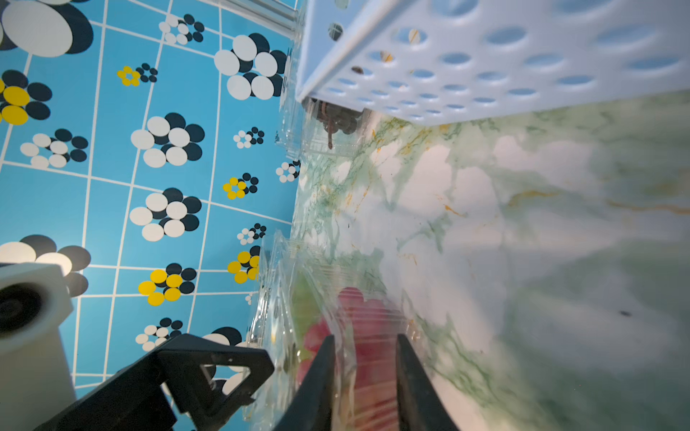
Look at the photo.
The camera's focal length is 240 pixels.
I need the actual distance from the spot at pixel x=83, y=44 to the spot at pixel x=91, y=410, not the on-screen one. Give it in cm. Return JSON.
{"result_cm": 57.5}
what's the real distance the spot at pixel x=387, y=246 to the spot at pixel x=336, y=139
Give it in cm. Return JSON.
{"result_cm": 11.4}
Quick one: depth of the spot at pixel x=83, y=44 (cm)? Return JSON.
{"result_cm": 41.7}
Can you estimate how far the spot at pixel x=205, y=334 is from the spot at pixel x=612, y=93 (cm)? Return JSON.
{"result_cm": 74.3}
